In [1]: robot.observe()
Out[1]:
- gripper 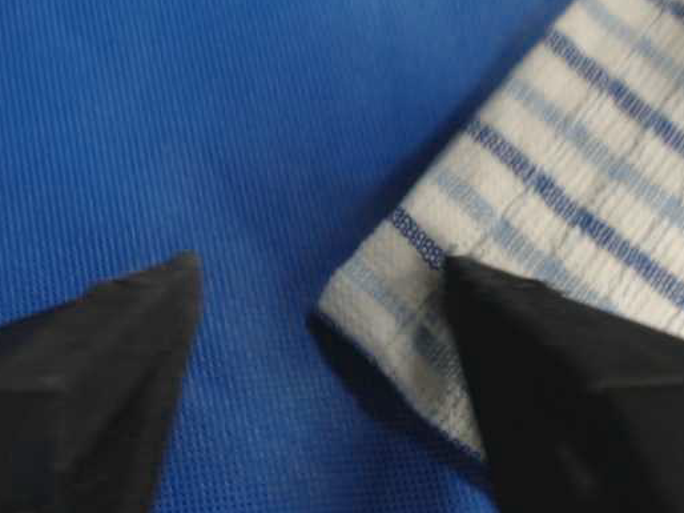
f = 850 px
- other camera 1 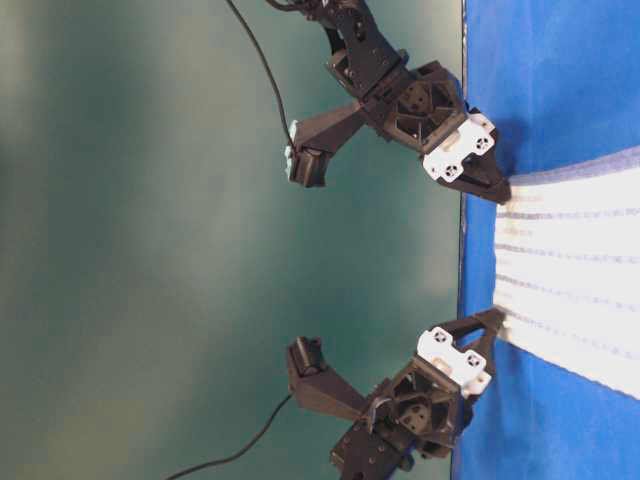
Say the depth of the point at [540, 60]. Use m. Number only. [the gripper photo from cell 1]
0.182
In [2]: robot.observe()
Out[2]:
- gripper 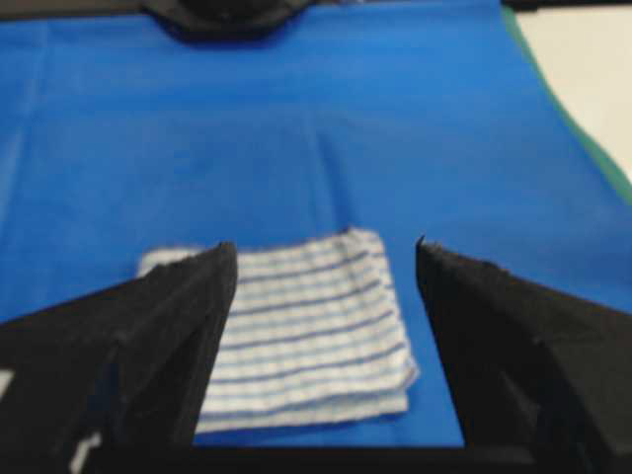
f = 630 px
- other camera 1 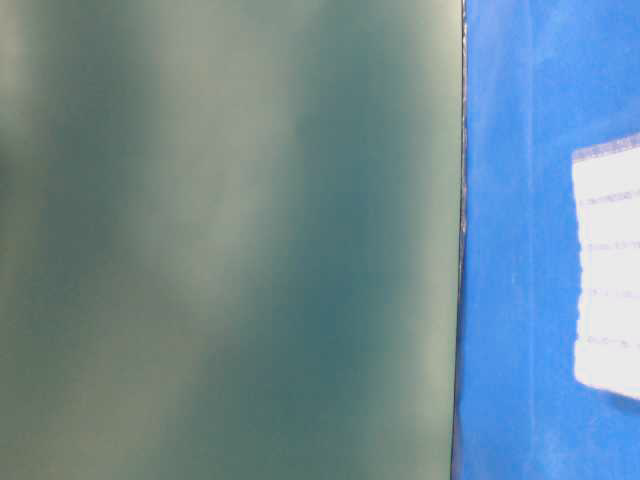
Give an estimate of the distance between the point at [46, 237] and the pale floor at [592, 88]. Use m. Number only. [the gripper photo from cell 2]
0.545
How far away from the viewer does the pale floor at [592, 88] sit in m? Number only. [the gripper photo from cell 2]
0.643
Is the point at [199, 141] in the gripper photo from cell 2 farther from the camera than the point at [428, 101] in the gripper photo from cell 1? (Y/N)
Y
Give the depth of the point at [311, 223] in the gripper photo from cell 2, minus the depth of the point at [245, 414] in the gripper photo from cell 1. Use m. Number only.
0.356
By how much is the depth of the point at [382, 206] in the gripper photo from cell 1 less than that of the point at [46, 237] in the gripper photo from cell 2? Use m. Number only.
0.338
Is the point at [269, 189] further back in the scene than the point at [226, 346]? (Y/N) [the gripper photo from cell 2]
Y
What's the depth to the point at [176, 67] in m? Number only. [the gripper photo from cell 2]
0.656
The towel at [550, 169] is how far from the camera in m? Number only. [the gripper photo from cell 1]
0.176
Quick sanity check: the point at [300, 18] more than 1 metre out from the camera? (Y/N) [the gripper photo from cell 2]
N
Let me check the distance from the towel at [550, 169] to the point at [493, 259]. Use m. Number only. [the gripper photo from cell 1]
0.023
